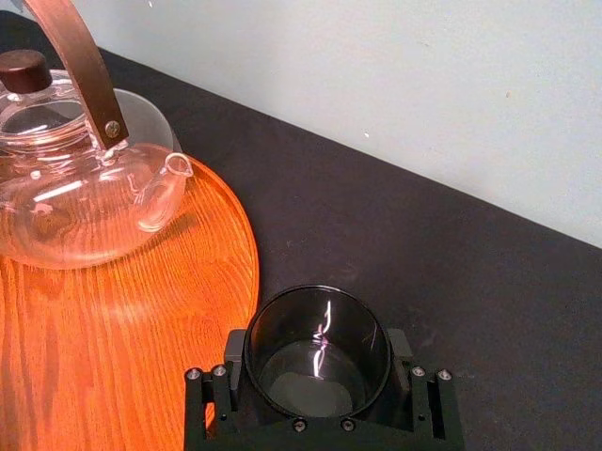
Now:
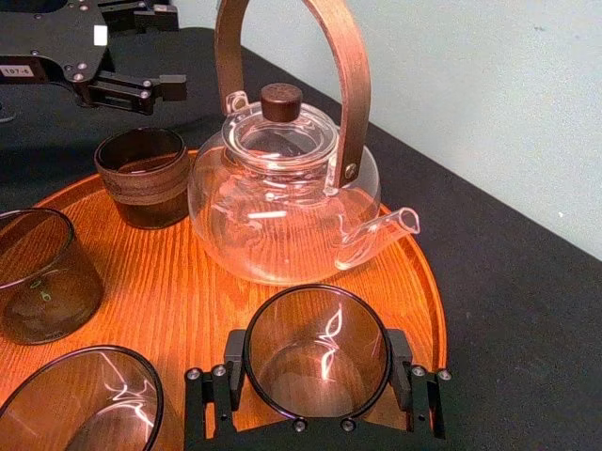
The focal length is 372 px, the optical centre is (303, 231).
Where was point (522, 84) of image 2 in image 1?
[301, 18]
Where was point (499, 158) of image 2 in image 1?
[306, 94]
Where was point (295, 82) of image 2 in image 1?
[110, 53]
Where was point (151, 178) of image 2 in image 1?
out of view
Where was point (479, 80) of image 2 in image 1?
[267, 20]
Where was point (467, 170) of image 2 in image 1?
[287, 111]
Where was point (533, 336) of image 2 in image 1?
[345, 246]
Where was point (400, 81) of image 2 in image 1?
[204, 34]
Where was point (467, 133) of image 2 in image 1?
[275, 76]
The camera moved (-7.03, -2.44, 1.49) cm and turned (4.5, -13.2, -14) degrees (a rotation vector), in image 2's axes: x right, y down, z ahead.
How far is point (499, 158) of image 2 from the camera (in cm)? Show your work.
In image 1: (306, 94)
Lens distortion: small
With the camera's turn undone = (306, 94) rotated by (-4.5, 13.2, 14) degrees = (422, 137)
Disparity in x = 422 - 499 = -77 px
Pixels from centre = 422 - 303 = 119 px
Depth = (focal length × move right - pixels from centre × move ahead) / disparity = (372 × (-7.03) - 119 × 1.49) / (-77) = (-2615.16 - 177.31) / (-77) = -2792.47 / (-77) = 36.3 cm
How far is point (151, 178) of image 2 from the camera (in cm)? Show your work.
In image 1: out of view, so can't triangulate
Depth ≈ 27.8 cm
